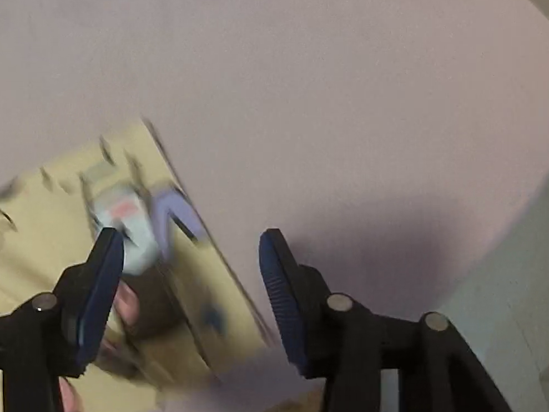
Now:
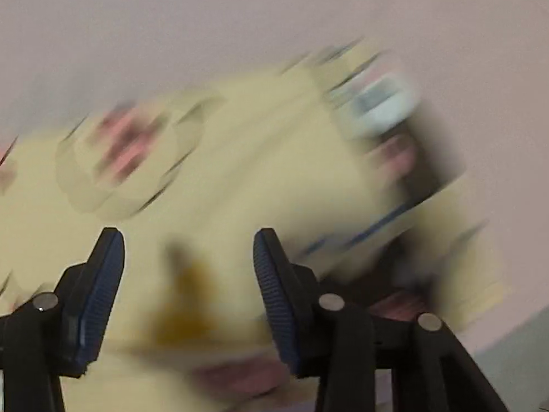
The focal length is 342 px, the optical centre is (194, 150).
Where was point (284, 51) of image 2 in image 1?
[81, 123]
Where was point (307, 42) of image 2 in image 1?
[99, 110]
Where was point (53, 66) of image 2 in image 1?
out of view
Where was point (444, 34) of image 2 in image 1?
[229, 62]
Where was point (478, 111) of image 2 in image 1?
[256, 132]
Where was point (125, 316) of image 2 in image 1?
out of view
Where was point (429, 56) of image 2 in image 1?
[207, 91]
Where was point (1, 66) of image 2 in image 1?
out of view
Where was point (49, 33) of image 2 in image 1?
out of view
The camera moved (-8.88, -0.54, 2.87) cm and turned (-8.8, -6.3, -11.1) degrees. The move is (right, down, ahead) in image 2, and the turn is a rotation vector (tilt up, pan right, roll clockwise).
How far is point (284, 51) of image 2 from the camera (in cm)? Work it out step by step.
In image 1: (81, 123)
Lens distortion: too large to triangulate
Depth by eye ≈ 17.4 cm
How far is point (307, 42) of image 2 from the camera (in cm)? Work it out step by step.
In image 1: (99, 110)
Lens distortion: too large to triangulate
Depth by eye ≈ 17.2 cm
